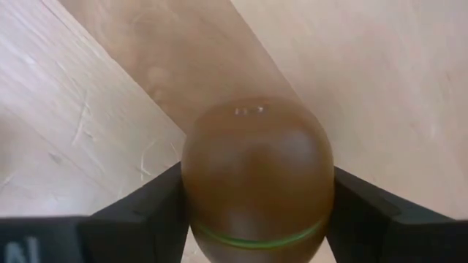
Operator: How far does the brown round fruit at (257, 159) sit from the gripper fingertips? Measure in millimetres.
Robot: 41 mm.
